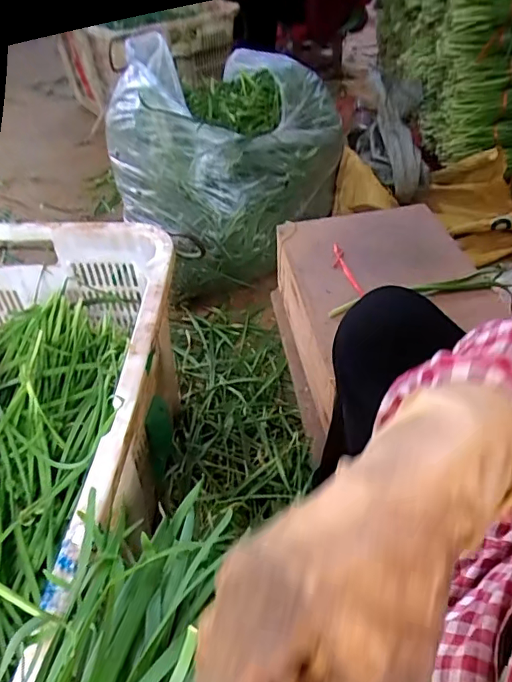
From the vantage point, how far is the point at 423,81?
4.130 feet

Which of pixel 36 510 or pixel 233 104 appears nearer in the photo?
pixel 36 510

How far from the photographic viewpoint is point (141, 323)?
55.8 centimetres

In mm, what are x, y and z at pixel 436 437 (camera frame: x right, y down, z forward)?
(72, 38, 203)

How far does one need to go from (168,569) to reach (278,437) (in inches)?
20.56

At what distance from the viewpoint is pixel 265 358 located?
0.957 metres

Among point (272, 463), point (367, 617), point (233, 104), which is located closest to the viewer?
point (367, 617)

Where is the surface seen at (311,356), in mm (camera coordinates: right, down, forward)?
(76, 22, 702)

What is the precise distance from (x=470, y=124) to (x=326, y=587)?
1.320 meters

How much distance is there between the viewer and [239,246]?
1.004m

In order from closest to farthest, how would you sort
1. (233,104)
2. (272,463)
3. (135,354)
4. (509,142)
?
(135,354) < (272,463) < (233,104) < (509,142)

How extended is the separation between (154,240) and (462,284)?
420mm

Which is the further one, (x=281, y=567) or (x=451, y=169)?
(x=451, y=169)

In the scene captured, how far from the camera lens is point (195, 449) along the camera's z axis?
75.8cm

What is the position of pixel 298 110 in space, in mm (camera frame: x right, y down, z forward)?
(80, -433, 959)

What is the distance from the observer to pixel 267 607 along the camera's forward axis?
0.154m

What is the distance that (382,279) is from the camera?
0.712m

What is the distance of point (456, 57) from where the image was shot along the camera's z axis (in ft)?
3.790

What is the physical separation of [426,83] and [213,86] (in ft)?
2.008

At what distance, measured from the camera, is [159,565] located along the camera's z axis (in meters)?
0.314

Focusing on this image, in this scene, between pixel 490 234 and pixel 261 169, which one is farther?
pixel 490 234

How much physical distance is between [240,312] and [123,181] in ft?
1.184

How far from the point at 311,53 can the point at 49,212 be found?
1000 mm
